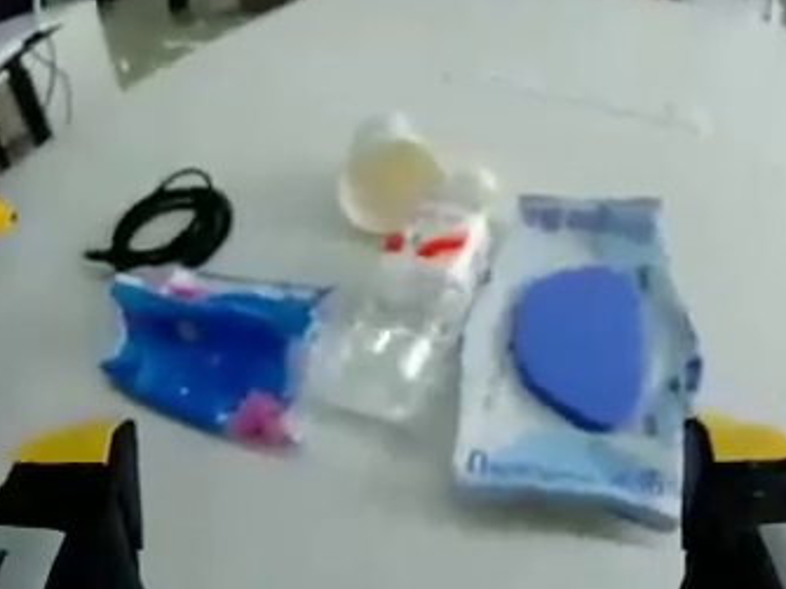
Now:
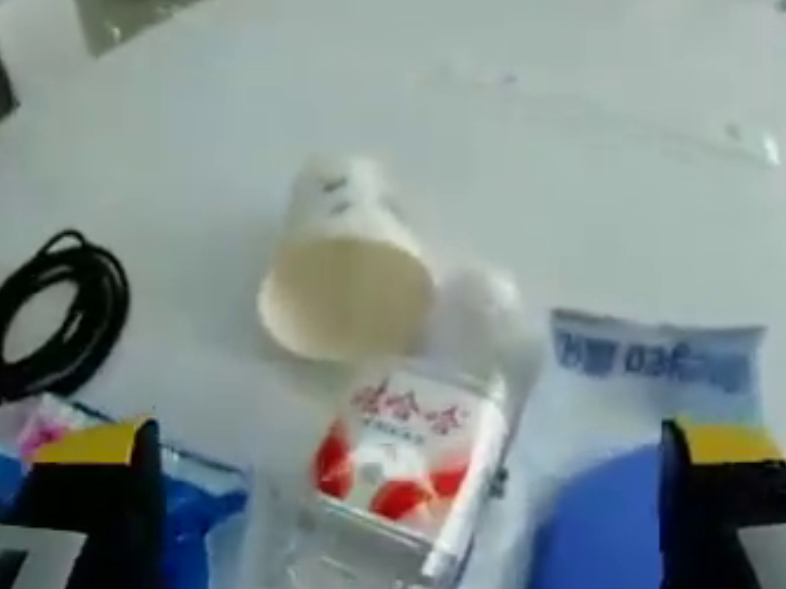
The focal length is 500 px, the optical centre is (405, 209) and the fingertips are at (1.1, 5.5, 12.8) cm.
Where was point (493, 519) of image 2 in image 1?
[485, 296]
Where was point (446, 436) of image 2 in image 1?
[456, 227]
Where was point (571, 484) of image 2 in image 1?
[535, 285]
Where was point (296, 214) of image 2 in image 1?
[359, 140]
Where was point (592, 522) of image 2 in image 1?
[548, 301]
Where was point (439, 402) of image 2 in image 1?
[452, 213]
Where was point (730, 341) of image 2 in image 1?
[637, 207]
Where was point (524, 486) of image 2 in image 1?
[504, 287]
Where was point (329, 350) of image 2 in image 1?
[382, 223]
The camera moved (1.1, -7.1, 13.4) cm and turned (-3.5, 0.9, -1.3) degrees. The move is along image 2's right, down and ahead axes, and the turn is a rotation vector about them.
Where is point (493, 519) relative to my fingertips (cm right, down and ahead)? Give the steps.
Match in image 1: (485, 296)
Lens distortion: too large to triangulate
Estimated depth ≈ 14.3 cm
Right of the camera ≈ 3.0 cm
Down from the camera ≈ 10.5 cm
Offset = (right, down, depth) − fingertips = (3.0, 10.5, 14.3) − (1.1, 5.5, 12.8) = (1.9, 5.0, 1.5) cm
Between the fingers? no
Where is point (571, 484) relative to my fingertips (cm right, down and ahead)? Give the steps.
Match in image 1: (535, 285)
Lens distortion: too large to triangulate
Estimated depth ≈ 15.2 cm
Right of the camera ≈ 5.9 cm
Down from the camera ≈ 9.9 cm
Offset = (right, down, depth) − fingertips = (5.9, 9.9, 15.2) − (1.1, 5.5, 12.8) = (4.8, 4.4, 2.4) cm
Between the fingers? no
